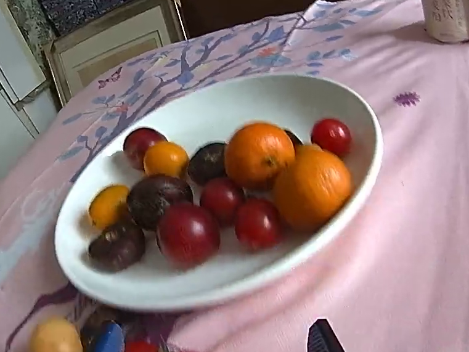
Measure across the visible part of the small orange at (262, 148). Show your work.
Real span ≈ 4.4 cm
Edge pixels: (234, 180), (281, 128)
Span in pixels = √((281 − 234)² + (180 − 128)²) = 70 px
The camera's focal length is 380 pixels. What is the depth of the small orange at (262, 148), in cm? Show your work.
Depth = focal length × real span ÷ span in pixels = 380 × 4.4 ÷ 70 = 23.9 cm
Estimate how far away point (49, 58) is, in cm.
139.0
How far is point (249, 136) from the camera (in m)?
0.227
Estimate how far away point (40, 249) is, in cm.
34.7
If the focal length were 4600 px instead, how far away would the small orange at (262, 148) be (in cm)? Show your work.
Depth = focal length × real span ÷ span in pixels = 4600 × 4.4 ÷ 70 = 289.1 cm
